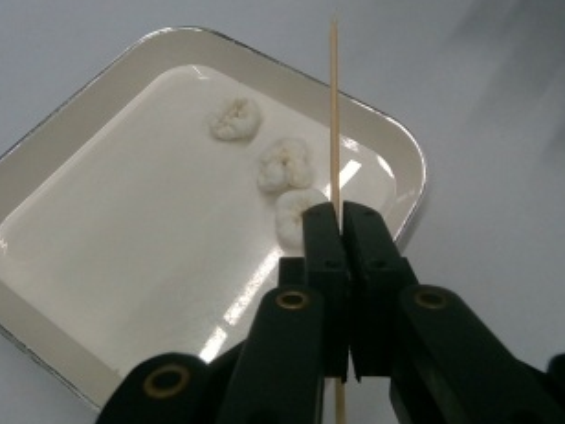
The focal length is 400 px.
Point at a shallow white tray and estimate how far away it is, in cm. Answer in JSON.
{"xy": [109, 252], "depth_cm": 16.1}
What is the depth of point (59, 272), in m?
0.157
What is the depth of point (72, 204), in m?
0.170
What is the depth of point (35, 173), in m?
0.171
